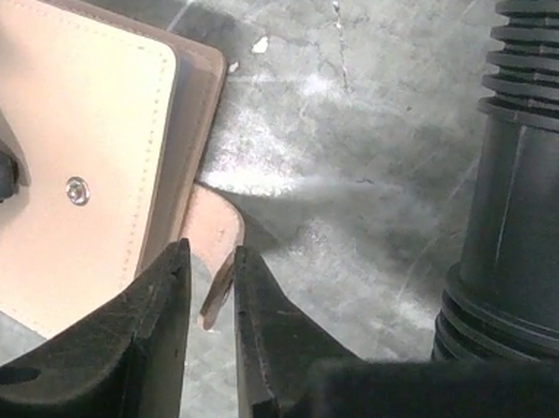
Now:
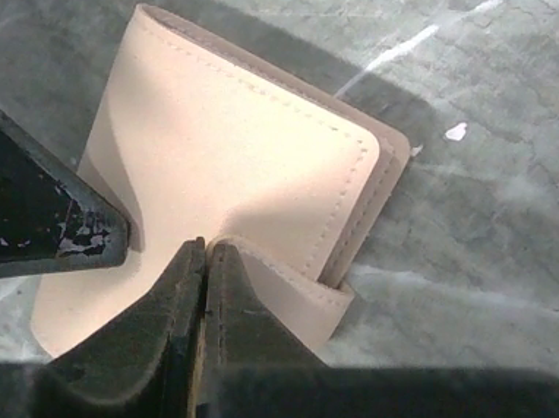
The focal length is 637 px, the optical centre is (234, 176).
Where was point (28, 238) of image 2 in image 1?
out of view
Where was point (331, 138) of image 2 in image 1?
[141, 56]
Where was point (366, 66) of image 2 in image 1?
[186, 2]
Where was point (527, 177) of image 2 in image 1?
[319, 74]
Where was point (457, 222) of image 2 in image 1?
[274, 121]
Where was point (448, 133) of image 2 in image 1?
[255, 48]
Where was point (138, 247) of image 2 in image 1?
[25, 182]
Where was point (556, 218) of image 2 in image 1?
[346, 104]
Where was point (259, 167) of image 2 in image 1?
[103, 94]
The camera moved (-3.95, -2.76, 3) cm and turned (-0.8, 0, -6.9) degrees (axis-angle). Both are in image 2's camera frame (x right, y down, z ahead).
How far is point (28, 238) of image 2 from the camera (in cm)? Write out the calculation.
Same point in image 1: out of view, so can't triangulate
Estimated depth ≈ 15.2 cm
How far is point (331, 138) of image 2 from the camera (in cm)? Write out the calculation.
Same point in image 1: (141, 56)
Lens distortion: small
With the camera's turn undone = (141, 56) rotated by (0.8, 0, 6.9) degrees = (156, 36)
Parallax in x = 156 - 331 = -175 px
Pixels from centre = 156 - 234 = -78 px
Depth = (focal length · move right - pixels from centre · move ahead) / parallax = (637 · (-3.95) - (-78) · 3) / (-175) = (-2516.15 - (-234)) / (-175) = -2282.15 / (-175) = 13.0 cm
